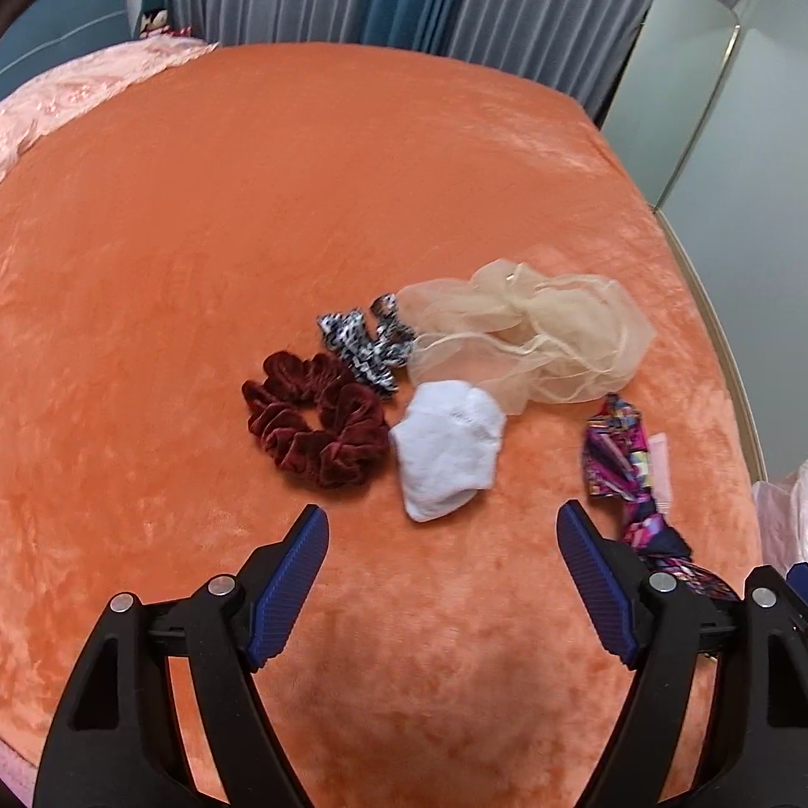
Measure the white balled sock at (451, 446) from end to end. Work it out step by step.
Physical size ≈ 6.4 cm
Edge pixels: (439, 382), (463, 505)
Size in pixels = √((463 − 439)² + (505 − 382)²) = 125 px
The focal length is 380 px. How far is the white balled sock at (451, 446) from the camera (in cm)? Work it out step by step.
Depth = focal length × physical size / size in pixels = 380 × 6.4 / 125 = 19.5 cm
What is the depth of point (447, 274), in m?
0.303
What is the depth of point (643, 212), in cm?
49.4
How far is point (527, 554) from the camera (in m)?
0.203
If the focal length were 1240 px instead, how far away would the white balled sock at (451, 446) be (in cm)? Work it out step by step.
Depth = focal length × physical size / size in pixels = 1240 × 6.4 / 125 = 63.5 cm
